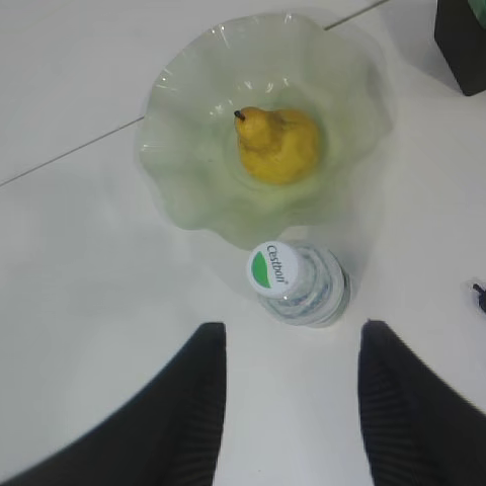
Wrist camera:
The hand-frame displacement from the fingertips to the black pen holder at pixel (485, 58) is 155 mm to the right, 55 mm up and 314 mm forward.
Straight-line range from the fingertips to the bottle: 156 mm.
